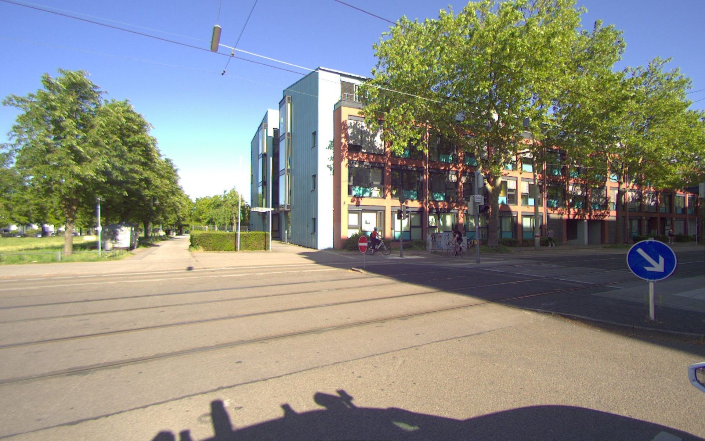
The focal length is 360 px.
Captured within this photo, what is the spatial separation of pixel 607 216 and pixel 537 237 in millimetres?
15134

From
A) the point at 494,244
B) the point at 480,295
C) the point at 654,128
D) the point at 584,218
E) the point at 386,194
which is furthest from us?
the point at 584,218

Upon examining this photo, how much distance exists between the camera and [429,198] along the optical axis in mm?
30198

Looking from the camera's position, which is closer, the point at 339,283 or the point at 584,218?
the point at 339,283

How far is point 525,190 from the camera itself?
35.8 meters

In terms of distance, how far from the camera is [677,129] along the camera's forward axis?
30728 mm

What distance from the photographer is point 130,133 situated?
746 inches

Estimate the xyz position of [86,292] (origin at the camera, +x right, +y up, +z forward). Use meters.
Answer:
(-6.08, -1.50, 8.19)

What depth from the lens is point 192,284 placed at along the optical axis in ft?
30.5

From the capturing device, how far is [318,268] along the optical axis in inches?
533

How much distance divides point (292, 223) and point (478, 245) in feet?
52.2

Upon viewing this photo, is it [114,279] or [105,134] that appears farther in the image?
[105,134]

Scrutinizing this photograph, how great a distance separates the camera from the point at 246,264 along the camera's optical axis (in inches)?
632

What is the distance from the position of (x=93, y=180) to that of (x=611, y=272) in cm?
2325

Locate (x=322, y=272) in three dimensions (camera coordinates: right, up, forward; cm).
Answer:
(-109, -158, 1193)

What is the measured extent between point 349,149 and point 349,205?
13.0 feet

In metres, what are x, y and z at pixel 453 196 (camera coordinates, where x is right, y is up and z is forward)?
(8.64, 2.24, 31.80)

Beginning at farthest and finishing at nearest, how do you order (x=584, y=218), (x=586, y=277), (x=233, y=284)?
(x=584, y=218) → (x=586, y=277) → (x=233, y=284)

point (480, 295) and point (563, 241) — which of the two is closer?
point (480, 295)

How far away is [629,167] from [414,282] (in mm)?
40039

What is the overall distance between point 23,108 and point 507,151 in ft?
102

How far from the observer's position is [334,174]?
1070 inches

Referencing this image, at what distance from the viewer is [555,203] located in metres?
38.2
